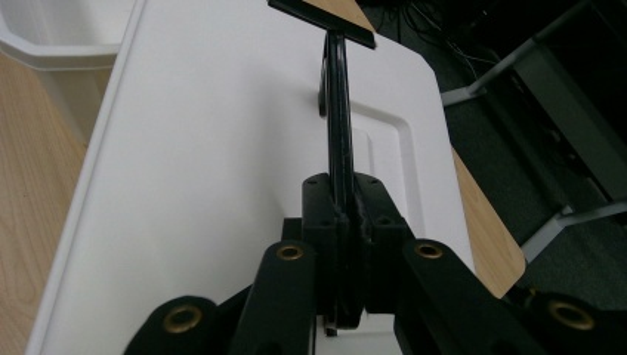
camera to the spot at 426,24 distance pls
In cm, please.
171 centimeters.
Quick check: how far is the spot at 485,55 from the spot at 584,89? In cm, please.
61 centimeters.
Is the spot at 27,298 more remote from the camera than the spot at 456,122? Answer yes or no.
No.
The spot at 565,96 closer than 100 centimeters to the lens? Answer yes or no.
No.
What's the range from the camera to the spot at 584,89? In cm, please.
124 centimeters.
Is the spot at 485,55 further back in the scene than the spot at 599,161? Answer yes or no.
Yes.
